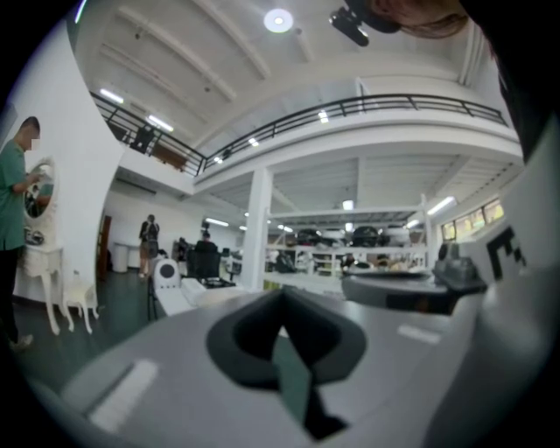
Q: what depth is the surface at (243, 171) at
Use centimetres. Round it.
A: 215 centimetres
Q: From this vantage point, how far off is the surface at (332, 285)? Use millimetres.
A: 1313 millimetres
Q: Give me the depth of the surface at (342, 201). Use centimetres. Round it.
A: 343 centimetres
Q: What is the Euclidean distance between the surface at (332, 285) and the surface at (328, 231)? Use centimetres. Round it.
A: 61 centimetres
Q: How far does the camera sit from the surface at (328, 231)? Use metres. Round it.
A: 1.47 metres
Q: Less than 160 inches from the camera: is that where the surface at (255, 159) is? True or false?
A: true
